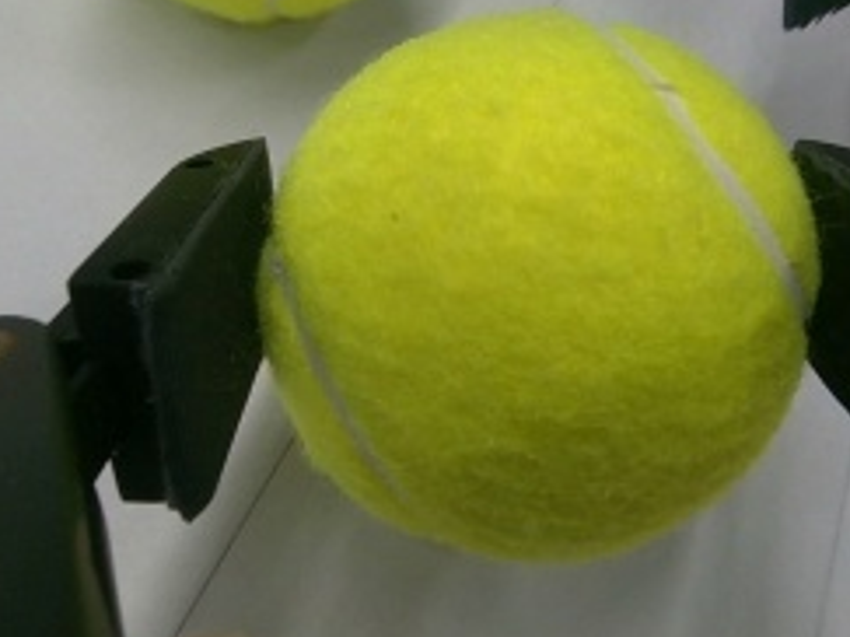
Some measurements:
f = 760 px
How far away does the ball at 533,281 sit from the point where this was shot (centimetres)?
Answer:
7.3 cm
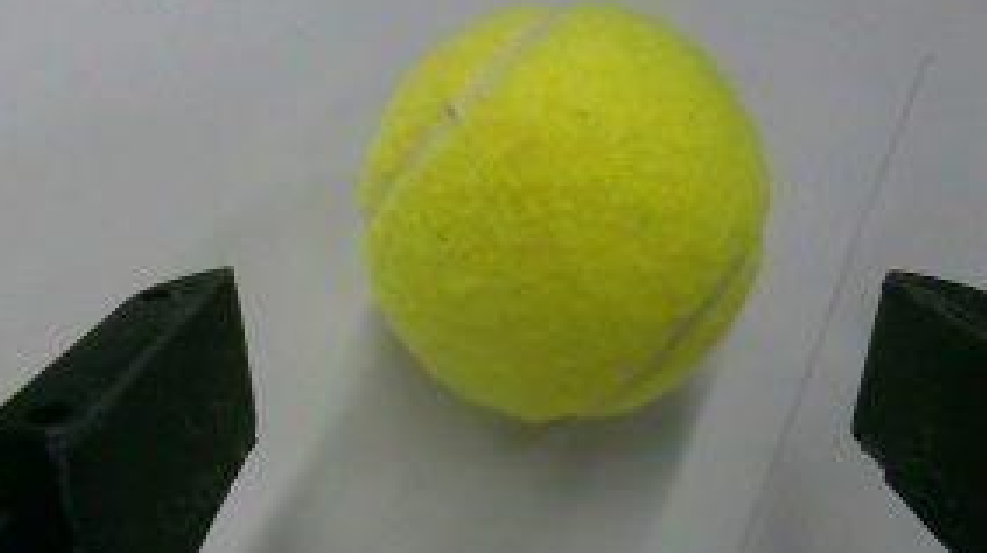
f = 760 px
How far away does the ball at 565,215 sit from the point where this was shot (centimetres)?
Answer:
9.8 cm
